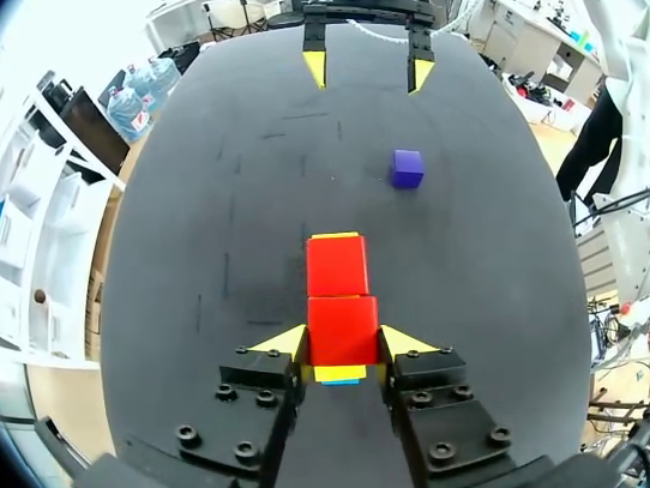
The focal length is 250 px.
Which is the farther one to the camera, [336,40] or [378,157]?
[336,40]

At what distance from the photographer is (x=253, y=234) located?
10.47 inches

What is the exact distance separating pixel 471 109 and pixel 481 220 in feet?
0.679

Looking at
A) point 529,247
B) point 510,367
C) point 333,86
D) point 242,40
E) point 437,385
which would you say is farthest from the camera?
point 242,40

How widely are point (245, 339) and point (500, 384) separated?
27.0cm

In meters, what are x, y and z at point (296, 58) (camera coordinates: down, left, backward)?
(-0.354, 0.061, -0.387)

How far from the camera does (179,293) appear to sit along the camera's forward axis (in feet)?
0.815

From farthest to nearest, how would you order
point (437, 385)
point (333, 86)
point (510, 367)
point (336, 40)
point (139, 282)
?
point (336, 40), point (333, 86), point (139, 282), point (510, 367), point (437, 385)

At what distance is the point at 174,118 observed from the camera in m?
0.356

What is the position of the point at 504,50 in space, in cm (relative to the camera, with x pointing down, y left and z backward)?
(-135.4, -123.4, -102.9)

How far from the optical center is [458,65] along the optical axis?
364 mm

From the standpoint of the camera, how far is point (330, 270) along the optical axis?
0.408 feet

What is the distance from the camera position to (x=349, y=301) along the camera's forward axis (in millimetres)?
111

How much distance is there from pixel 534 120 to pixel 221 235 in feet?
6.934

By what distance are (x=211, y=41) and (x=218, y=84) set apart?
8.763 feet

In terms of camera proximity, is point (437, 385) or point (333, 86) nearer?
point (437, 385)

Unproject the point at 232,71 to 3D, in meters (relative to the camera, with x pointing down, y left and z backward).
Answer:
(-0.338, 0.192, -0.391)

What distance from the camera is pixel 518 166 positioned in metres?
0.274

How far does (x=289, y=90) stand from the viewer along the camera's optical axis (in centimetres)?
34.7

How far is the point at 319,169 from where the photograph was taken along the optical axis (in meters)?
0.288

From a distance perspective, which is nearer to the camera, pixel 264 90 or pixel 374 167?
pixel 374 167

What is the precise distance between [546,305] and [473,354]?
4.75 inches

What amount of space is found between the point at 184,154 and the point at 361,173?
10.32 inches
